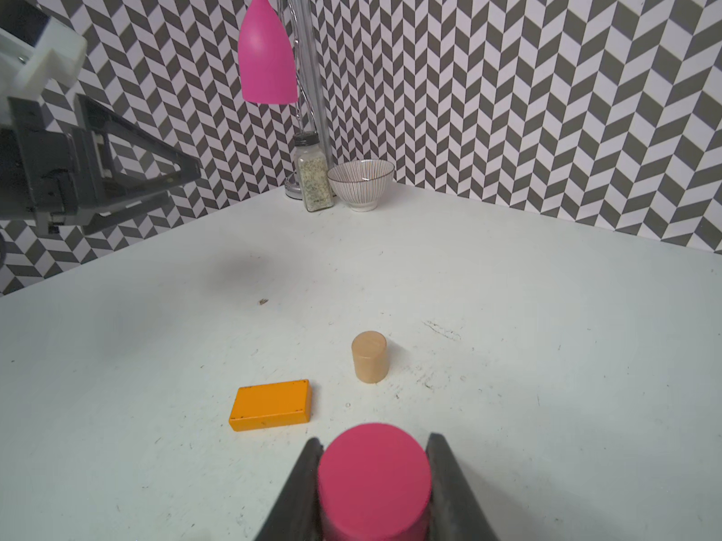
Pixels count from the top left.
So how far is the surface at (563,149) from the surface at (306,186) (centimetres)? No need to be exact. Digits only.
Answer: 38
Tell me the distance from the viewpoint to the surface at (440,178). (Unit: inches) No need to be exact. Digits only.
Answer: 22
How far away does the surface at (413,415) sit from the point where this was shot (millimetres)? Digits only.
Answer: 219
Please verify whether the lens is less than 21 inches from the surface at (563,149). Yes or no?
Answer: Yes.
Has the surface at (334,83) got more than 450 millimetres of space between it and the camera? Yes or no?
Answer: Yes.
